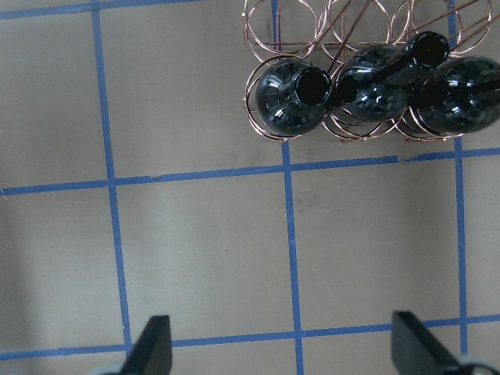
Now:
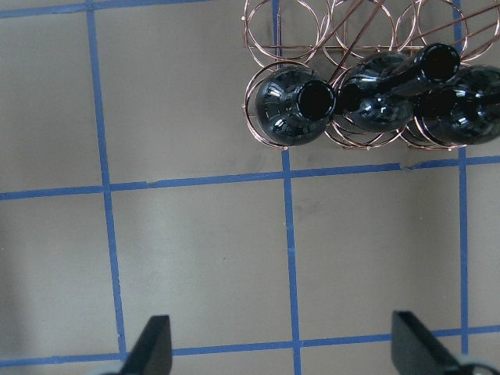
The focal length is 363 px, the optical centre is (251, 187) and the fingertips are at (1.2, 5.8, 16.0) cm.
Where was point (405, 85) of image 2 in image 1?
[398, 73]
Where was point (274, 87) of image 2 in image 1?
[273, 78]
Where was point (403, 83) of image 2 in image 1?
[397, 71]
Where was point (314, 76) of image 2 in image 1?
[311, 66]
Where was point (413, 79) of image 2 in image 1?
[406, 66]
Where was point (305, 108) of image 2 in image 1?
[302, 94]
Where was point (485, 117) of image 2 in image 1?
[477, 105]
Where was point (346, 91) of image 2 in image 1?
[343, 83]
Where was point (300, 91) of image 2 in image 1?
[297, 77]
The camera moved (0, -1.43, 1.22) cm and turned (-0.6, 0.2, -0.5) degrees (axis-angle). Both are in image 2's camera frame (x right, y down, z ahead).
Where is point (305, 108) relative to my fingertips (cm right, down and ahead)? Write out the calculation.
Same point in image 1: (302, 94)
Lens distortion: small
Corrected for the turn = (302, 94) rotated by (0.6, -0.2, 0.5) degrees = (302, 90)
Disparity in y = 90 - 108 = -18 px
Pixels from centre = 90 - 187 = -97 px
Depth = (focal length * move down - pixels from centre * move ahead) / disparity = (363 * (-1.43) - (-97) * 1.22) / (-18) = (-519.09 - (-118.34)) / (-18) = -400.75 / (-18) = 22.3 cm
Right of the camera = (x - centre x) * depth / focal length = (305 - 251) * 22.3 / 363 = 3.3 cm
Down from the camera = (y - centre y) * depth / focal length = (108 - 187) * 22.3 / 363 = -4.9 cm
Offset = (right, down, depth) - fingertips = (3.3, -4.9, 22.3) - (1.2, 5.8, 16.0) = (2.1, -10.7, 6.3) cm
Would closing now pinch that exact spot? no
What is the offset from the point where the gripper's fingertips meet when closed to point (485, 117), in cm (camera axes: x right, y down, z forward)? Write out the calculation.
Same point in image 1: (477, 105)
Lens distortion: small
Corrected for the turn = (477, 105) rotated by (0.6, -0.2, 0.5) degrees = (477, 103)
Disparity in y = 103 - 117 = -14 px
Pixels from centre = 103 - 187 = -84 px
Depth = (focal length * move down - pixels from centre * move ahead) / disparity = (363 * (-1.43) - (-84) * 1.22) / (-14) = (-519.09 - (-102.48)) / (-14) = -416.61 / (-14) = 29.8 cm
Right of the camera = (x - centre x) * depth / focal length = (485 - 251) * 29.8 / 363 = 19.2 cm
Down from the camera = (y - centre y) * depth / focal length = (117 - 187) * 29.8 / 363 = -5.7 cm
Offset = (right, down, depth) - fingertips = (19.2, -5.7, 29.8) - (1.2, 5.8, 16.0) = (18.0, -11.5, 13.8) cm
Would closing now pinch that exact spot? no
